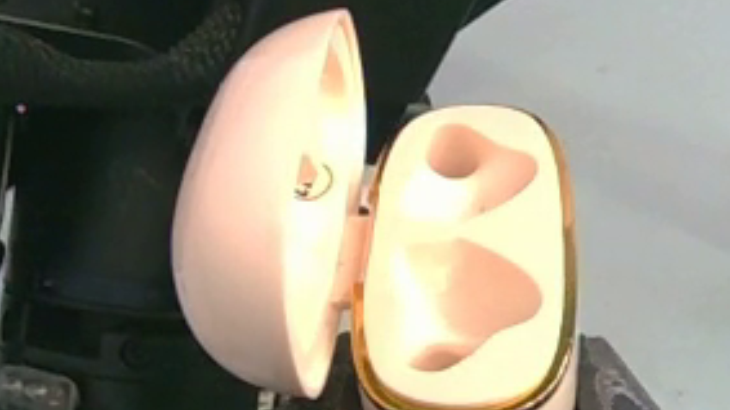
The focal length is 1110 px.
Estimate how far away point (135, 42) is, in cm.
17.2
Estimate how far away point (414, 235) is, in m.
0.117
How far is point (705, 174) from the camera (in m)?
0.557
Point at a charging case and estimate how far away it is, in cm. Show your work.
Pixel: (434, 259)
Edge pixels: (215, 100), (573, 408)
Apparent size = √((573 - 215)² + (408 - 100)²) = 472 px
Physical size ≈ 4.6 cm
Distance = focal length · physical size / apparent size = 1110 · 4.6 / 472 = 10.8 cm
